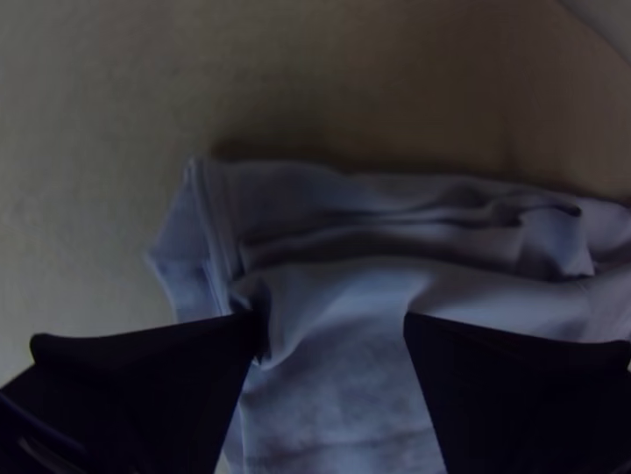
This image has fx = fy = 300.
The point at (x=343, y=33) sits 12.4 centimeters from the camera.
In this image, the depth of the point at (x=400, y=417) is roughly 11.9 centimeters.
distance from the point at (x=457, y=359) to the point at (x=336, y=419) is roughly 7.4 centimeters
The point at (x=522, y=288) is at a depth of 12.1 centimeters.
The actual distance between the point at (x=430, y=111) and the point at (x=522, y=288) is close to 9.9 centimeters.
